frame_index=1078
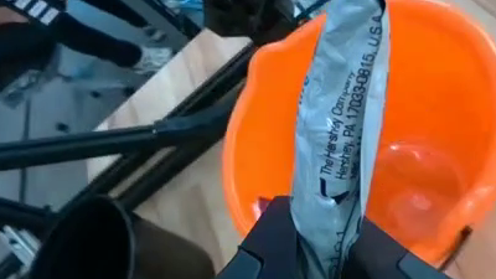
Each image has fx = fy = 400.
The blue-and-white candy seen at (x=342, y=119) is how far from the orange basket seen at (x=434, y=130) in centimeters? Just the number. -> 24.3
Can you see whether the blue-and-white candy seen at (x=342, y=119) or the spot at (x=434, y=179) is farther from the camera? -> spot at (x=434, y=179)
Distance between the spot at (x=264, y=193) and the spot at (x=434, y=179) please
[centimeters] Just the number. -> 13.2
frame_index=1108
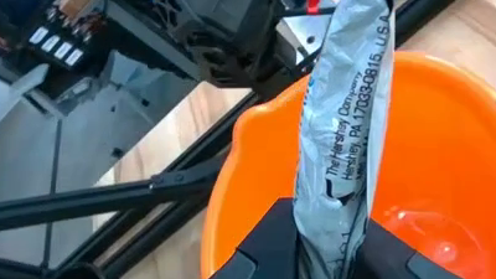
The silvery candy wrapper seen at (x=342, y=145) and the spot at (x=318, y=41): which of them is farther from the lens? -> spot at (x=318, y=41)
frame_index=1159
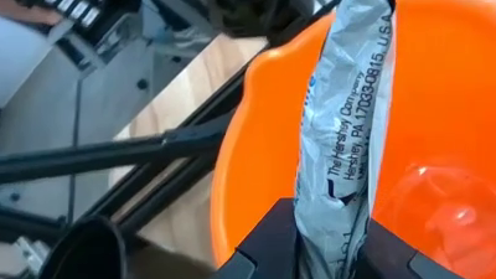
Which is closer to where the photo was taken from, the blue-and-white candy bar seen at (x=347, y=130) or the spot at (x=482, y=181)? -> blue-and-white candy bar seen at (x=347, y=130)
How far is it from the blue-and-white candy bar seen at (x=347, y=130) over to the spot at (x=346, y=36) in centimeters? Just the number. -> 1.7
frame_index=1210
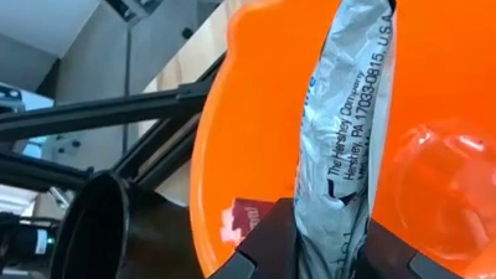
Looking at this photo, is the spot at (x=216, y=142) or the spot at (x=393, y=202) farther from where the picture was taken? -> spot at (x=393, y=202)
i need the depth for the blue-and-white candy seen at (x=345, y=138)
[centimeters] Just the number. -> 7.3
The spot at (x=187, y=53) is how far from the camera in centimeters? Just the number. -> 57.6
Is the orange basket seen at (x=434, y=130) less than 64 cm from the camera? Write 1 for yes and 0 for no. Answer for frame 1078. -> 1
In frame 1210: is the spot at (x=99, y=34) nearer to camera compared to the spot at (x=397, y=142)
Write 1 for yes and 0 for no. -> 0
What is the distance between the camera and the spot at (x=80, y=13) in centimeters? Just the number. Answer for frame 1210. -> 443.4
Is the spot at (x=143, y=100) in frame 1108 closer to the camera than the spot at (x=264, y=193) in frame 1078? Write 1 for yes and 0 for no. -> 0
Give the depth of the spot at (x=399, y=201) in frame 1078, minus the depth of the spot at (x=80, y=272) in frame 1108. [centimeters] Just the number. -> -4.8
